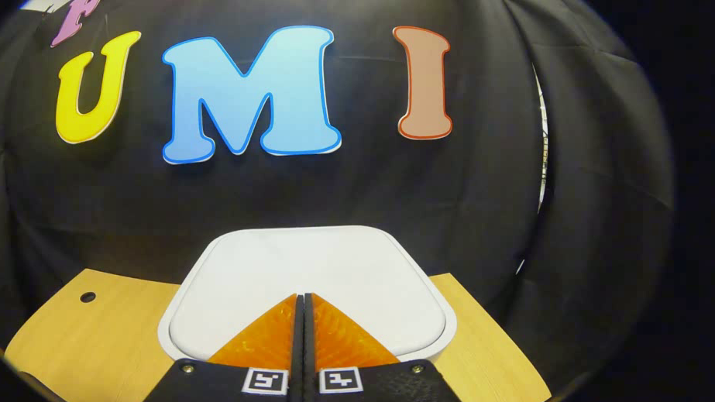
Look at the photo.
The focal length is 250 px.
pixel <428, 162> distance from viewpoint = 52.4 centimetres
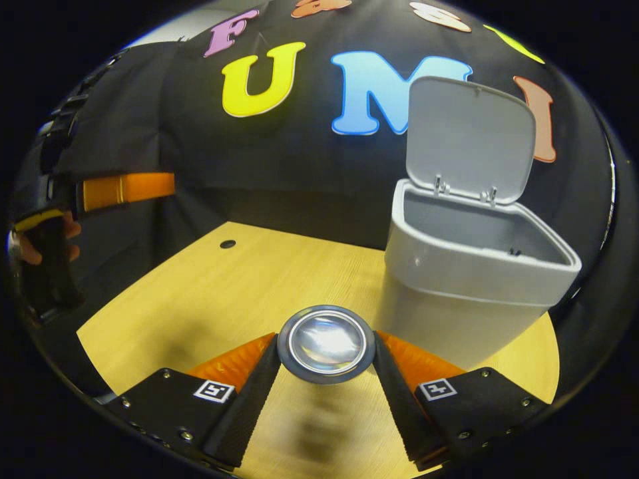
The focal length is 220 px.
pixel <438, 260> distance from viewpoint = 13.3 centimetres
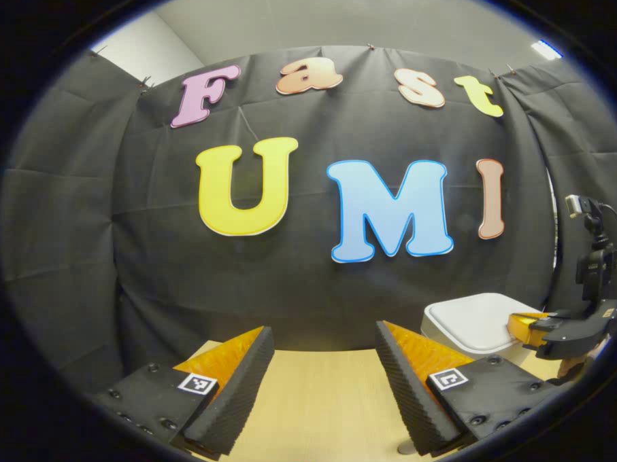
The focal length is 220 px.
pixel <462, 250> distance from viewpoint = 51.4 centimetres
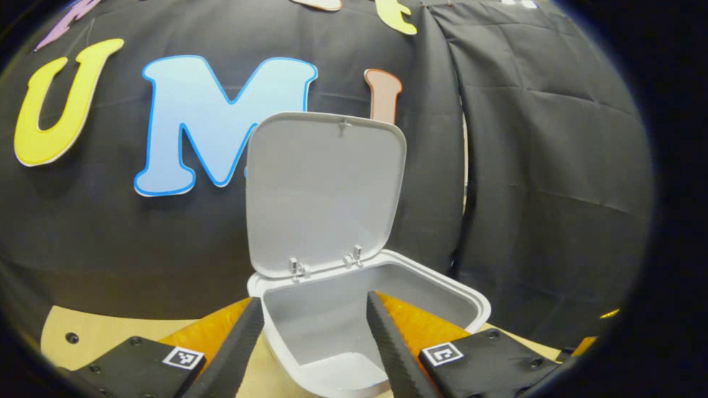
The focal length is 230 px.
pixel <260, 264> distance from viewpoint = 24.1 centimetres
